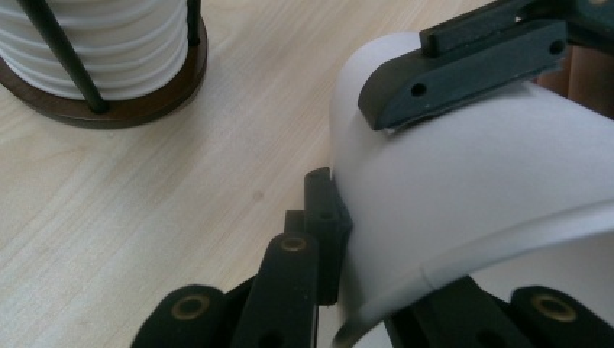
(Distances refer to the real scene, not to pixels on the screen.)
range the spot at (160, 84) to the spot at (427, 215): 15.6 cm
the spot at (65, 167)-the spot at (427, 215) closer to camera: the spot at (427, 215)
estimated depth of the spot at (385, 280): 6.5 cm
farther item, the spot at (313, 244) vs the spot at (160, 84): the spot at (160, 84)
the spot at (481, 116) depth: 6.9 cm
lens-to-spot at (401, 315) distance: 6.5 cm
